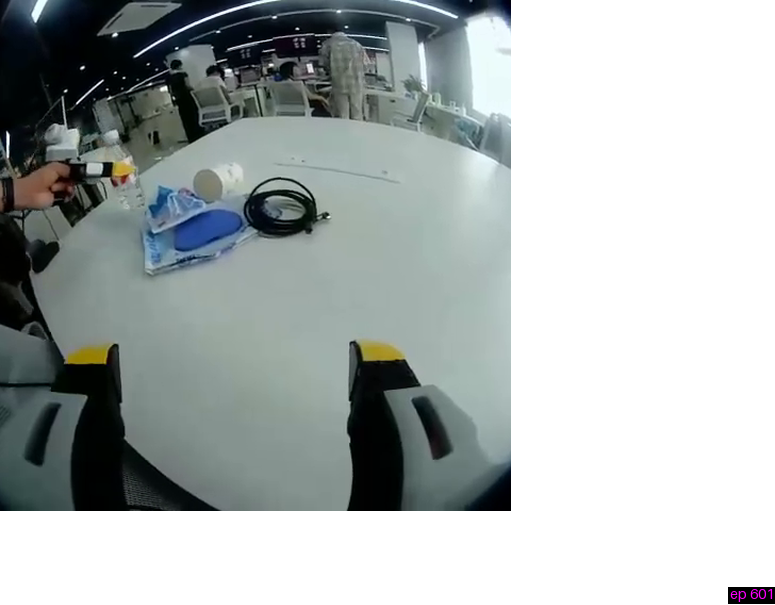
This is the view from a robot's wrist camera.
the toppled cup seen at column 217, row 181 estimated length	9.7 cm
